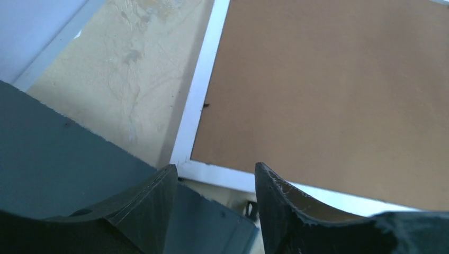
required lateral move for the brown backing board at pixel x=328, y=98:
right
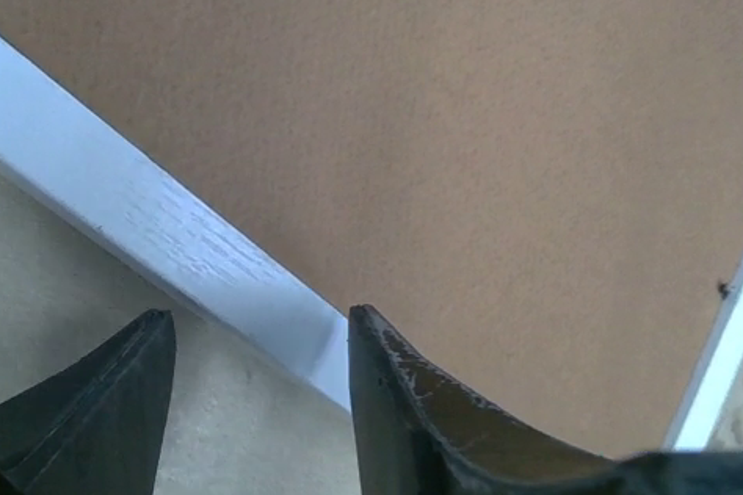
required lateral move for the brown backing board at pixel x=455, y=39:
right
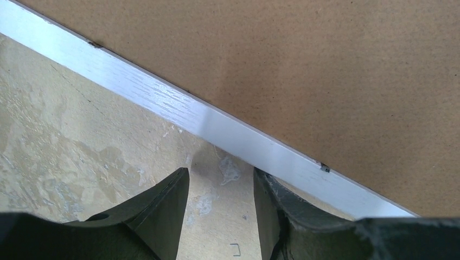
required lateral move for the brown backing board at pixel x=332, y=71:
right
